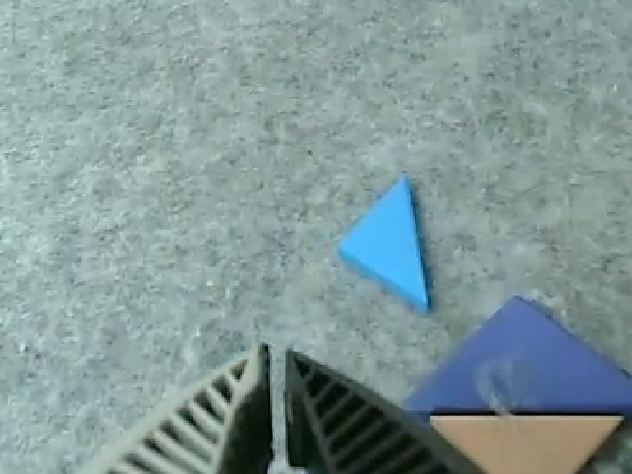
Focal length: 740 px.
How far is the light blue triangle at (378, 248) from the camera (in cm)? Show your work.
Real size ≈ 2.5 cm
Edges: (340, 254), (421, 242)
Apparent size = √((421 - 340)² + (254 - 242)²) = 82 px
Depth = focal length · real size / apparent size = 740 · 2.5 / 82 = 22.6 cm
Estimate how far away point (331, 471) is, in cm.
9.6
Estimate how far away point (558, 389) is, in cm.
18.3
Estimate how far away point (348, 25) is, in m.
0.28
